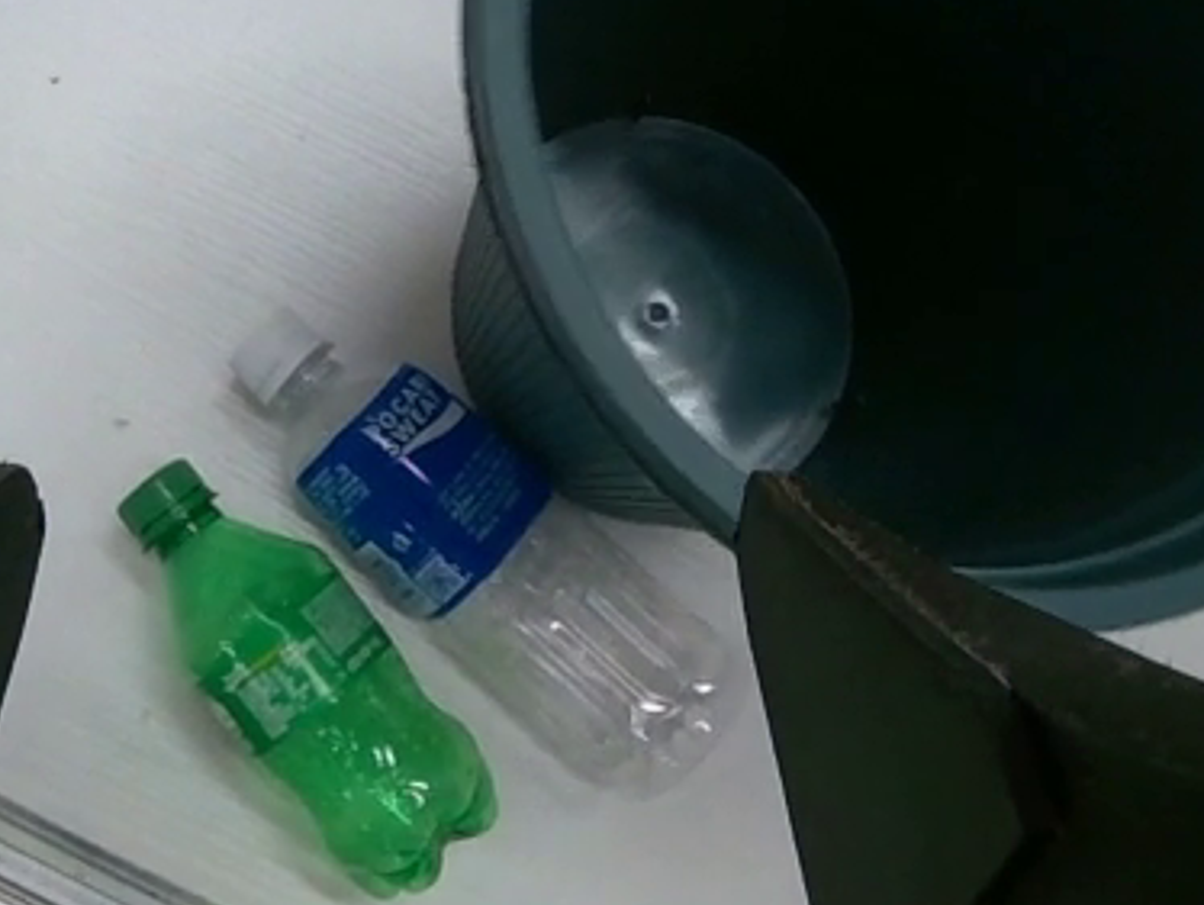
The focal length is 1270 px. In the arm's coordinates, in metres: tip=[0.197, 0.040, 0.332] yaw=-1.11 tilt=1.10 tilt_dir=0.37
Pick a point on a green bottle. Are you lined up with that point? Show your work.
Green bottle: at (281, 645)
Spot straight below the gripper: (275, 573)
Gap right in the picture ≈ 0.002 m
Gap up in the picture ≈ -0.023 m
Picture right, in the arm's axes = (cos(yaw), sin(yaw)) = (cos(-1.11), sin(-1.11)) = (0.445, -0.896)
Picture up, in the arm's axes = (-sin(yaw), cos(yaw)) = (0.896, 0.445)
Move = gap right × picture right + gap up × picture up = 0.002 × (0.445, -0.896) + (-0.023) × (0.896, 0.445) = (-0.020, -0.012) m
Goal = tip + move = (0.197, 0.040) + (-0.020, -0.012) = (0.177, 0.028) m
Distance to move = √((-0.020)² + (-0.012)²) = 0.023 m
Lined up (within 0.02 m)? 0.023 ≥ 0.02, so no
